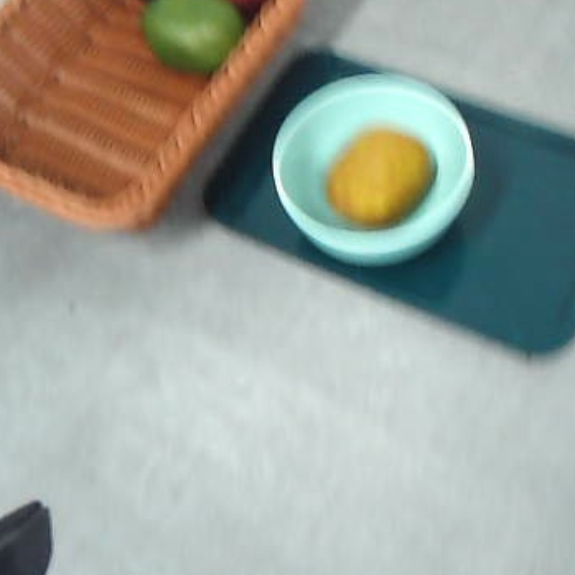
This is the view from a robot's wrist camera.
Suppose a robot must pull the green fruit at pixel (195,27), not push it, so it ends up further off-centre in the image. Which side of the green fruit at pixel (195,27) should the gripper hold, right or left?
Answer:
left
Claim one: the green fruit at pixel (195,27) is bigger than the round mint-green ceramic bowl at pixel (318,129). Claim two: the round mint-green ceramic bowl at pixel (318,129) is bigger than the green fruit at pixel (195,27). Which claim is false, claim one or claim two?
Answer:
claim one
